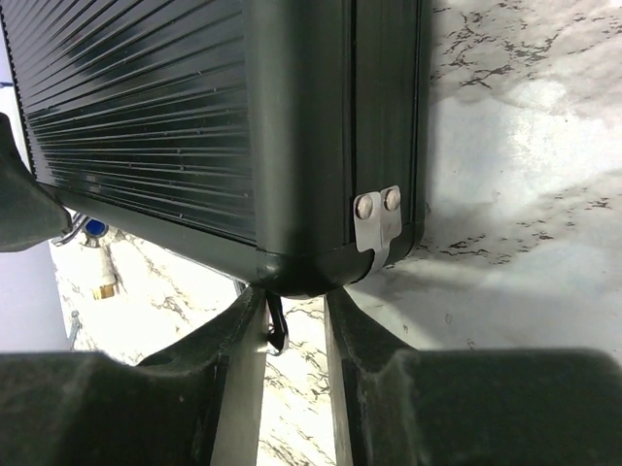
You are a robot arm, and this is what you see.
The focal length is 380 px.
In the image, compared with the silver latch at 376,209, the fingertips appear lower.
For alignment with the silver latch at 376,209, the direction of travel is right.
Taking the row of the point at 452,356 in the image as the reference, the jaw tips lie above it.
